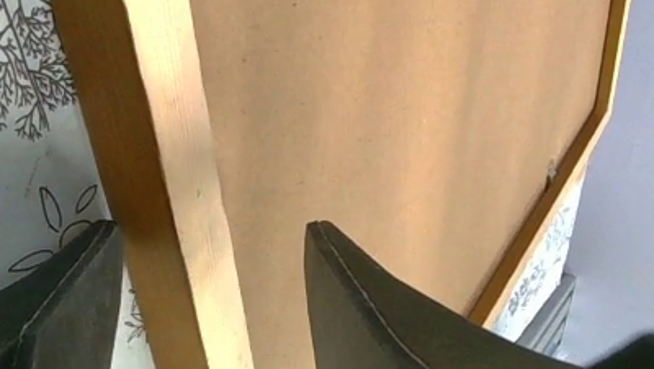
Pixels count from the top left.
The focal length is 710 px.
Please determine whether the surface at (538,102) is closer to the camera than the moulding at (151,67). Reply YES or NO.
NO

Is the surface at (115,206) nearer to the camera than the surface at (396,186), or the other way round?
The surface at (115,206)

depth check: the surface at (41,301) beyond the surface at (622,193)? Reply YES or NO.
NO

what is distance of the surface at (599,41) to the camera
50.2 centimeters

